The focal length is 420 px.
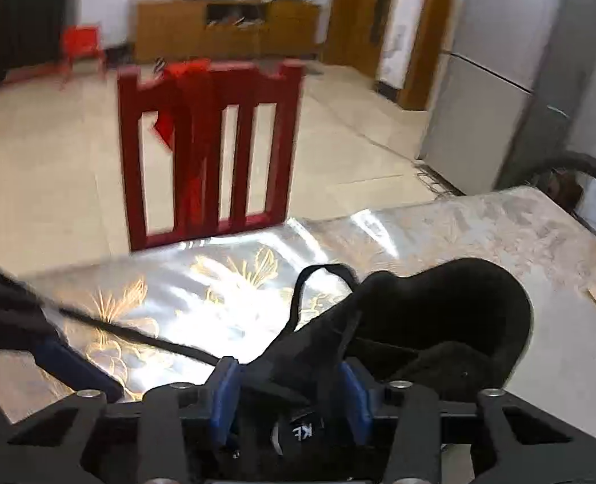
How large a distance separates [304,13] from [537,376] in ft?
12.637

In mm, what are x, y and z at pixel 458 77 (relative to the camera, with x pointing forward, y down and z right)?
(1866, -806, 777)

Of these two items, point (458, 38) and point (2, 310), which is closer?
point (2, 310)

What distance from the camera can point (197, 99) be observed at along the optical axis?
0.697 metres

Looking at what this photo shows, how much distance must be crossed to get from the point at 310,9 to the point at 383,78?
101.0cm

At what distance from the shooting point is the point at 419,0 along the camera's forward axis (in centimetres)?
263.4

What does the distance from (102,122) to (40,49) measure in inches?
59.26

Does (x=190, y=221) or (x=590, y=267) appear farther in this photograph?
(x=190, y=221)

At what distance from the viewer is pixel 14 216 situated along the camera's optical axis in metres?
1.477

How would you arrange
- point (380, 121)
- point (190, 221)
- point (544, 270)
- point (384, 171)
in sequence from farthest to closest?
point (380, 121) → point (384, 171) → point (190, 221) → point (544, 270)

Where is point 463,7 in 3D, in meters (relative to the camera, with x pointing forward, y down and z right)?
(1.699, -1.125, 0.788)

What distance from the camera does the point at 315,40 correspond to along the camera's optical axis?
12.122 feet

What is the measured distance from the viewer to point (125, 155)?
695 mm

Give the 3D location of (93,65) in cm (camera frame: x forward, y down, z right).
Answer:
(313.5, -153.6, -173.9)

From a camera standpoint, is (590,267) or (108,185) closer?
(590,267)

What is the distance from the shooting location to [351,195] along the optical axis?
6.358 feet

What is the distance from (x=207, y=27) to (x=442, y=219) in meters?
3.350

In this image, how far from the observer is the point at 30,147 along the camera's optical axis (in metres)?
1.939

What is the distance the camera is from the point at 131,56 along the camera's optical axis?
10.479ft

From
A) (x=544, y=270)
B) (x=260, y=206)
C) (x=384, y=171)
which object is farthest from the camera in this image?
(x=384, y=171)

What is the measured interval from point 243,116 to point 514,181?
1.099 m

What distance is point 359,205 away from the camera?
6.154 ft

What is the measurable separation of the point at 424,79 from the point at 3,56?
341.5 centimetres
